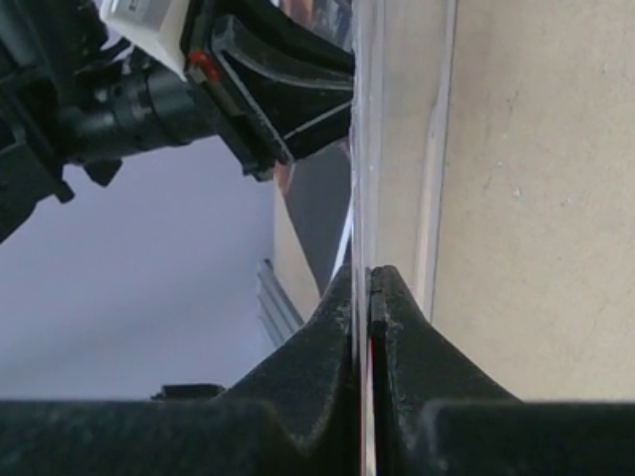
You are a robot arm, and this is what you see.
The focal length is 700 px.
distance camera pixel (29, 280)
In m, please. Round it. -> Estimated at 0.80 m.
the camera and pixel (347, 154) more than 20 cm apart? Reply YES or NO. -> YES.
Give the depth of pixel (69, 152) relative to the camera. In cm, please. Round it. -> It's about 40 cm away.
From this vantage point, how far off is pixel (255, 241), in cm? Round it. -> Estimated at 86 cm.
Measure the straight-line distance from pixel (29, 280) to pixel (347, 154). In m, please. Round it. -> ~0.45 m
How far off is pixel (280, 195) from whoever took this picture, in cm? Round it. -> It's about 77 cm away.
